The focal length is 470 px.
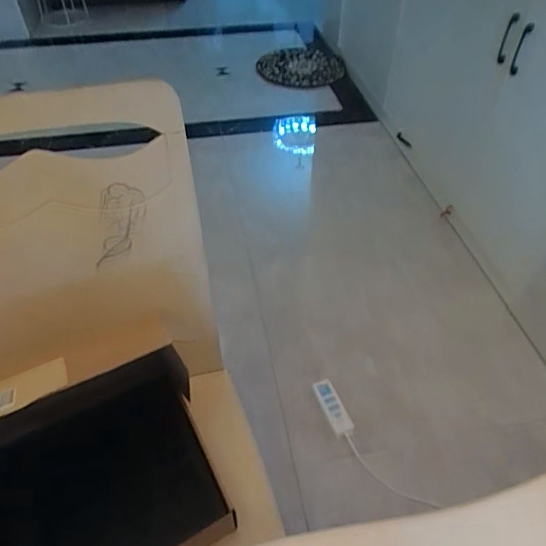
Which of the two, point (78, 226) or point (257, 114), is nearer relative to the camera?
point (78, 226)

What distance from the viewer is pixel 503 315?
4.753ft

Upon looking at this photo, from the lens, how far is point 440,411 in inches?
51.85

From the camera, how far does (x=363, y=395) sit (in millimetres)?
1366

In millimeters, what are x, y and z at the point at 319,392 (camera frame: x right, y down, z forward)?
(124, 322, 1265)

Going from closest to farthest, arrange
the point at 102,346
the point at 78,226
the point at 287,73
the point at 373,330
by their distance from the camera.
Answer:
the point at 78,226 → the point at 102,346 → the point at 373,330 → the point at 287,73

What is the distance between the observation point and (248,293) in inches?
63.47

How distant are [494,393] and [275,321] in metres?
0.695

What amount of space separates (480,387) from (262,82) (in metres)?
2.058

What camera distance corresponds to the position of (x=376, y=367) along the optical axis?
1.423 meters

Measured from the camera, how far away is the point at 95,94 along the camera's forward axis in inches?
21.24

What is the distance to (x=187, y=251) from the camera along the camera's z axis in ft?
2.250

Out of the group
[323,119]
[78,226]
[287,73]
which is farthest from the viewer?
[287,73]

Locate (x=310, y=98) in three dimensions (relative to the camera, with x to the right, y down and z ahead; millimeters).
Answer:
(210, -967, 2604)

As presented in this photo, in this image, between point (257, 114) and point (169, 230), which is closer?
point (169, 230)

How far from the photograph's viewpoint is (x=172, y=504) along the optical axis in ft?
2.155

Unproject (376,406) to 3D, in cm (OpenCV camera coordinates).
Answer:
(29.6, 38.2, 134.2)

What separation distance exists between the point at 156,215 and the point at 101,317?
0.184 m

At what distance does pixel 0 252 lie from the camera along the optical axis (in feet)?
2.096

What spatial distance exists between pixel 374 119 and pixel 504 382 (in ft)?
4.977

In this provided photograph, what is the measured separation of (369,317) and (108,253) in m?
1.065

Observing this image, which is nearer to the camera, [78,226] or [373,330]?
[78,226]

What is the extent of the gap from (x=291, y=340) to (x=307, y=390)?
315 millimetres
